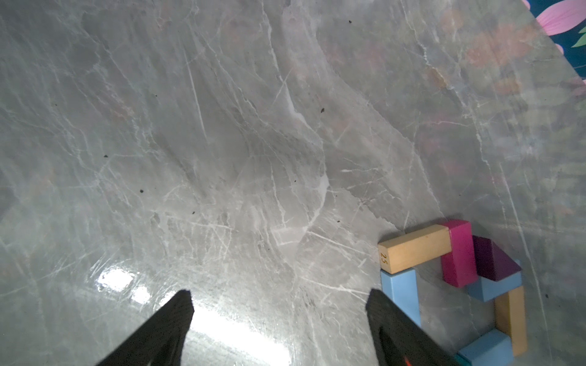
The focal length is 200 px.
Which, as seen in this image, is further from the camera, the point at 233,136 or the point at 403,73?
the point at 403,73

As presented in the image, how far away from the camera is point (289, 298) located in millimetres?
185

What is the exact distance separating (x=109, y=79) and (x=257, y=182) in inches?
5.08

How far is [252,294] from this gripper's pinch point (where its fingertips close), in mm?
95

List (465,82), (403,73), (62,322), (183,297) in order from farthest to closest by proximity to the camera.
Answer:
(465,82)
(403,73)
(62,322)
(183,297)

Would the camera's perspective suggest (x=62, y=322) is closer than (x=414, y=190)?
Yes

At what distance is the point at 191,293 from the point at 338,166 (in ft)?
0.533

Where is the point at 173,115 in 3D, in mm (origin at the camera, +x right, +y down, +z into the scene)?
(-87, -50, 161)

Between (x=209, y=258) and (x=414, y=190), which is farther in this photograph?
(x=414, y=190)

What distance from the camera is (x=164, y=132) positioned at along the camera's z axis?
159 millimetres

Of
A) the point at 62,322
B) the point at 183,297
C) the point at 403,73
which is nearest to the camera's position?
the point at 183,297

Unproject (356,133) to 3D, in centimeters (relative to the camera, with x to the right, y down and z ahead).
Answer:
(7.0, -4.6, 19.9)

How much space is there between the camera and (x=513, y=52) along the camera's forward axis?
0.818 feet

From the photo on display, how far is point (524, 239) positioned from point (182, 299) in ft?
1.267

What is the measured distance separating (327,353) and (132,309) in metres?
0.173

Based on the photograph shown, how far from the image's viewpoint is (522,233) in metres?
0.257

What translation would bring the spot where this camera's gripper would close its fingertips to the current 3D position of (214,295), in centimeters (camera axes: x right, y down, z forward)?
(-5.8, 3.6, 7.4)

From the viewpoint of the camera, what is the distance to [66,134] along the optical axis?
14.4cm

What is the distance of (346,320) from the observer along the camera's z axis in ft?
0.652

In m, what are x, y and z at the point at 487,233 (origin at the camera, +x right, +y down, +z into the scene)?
(0.241, 0.055, 0.242)

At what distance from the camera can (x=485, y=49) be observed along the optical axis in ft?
0.781

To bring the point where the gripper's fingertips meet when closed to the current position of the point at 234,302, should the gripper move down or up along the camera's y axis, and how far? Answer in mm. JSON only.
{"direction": "down", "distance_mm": 44}

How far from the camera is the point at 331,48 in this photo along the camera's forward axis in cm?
19.2

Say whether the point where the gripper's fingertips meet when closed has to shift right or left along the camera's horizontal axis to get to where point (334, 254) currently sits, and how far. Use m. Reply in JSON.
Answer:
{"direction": "right", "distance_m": 0.047}

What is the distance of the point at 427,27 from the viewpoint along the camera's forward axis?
218 millimetres

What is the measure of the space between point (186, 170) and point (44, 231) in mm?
100

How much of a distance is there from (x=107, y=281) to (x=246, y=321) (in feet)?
0.360
